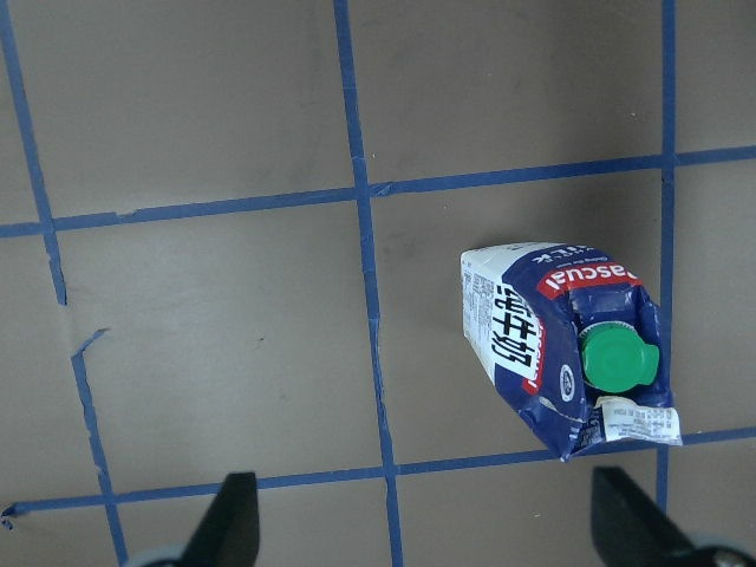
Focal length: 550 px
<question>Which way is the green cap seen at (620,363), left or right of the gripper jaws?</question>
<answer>right</answer>
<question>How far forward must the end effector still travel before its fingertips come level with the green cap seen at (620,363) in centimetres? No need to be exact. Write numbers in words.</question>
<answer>ten centimetres</answer>
